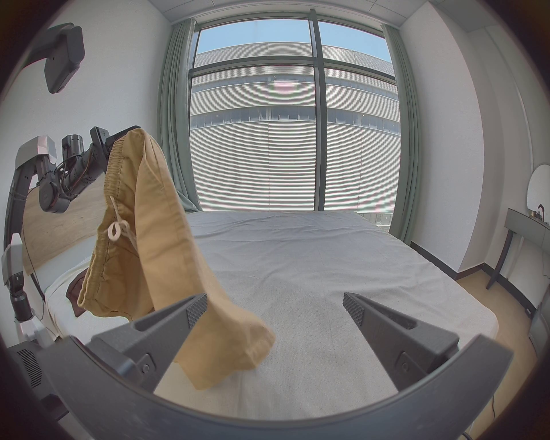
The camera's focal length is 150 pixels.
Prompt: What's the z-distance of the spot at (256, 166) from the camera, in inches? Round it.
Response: I'd estimate 56in.

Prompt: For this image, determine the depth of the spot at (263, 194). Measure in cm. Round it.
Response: The camera is 151cm from the spot at (263, 194).

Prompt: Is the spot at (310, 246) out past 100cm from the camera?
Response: no

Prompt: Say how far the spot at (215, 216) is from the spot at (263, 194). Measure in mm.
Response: It's about 526mm.

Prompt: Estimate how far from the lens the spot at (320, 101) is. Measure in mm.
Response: Its depth is about 1162mm.

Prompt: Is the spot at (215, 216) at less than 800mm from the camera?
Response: no

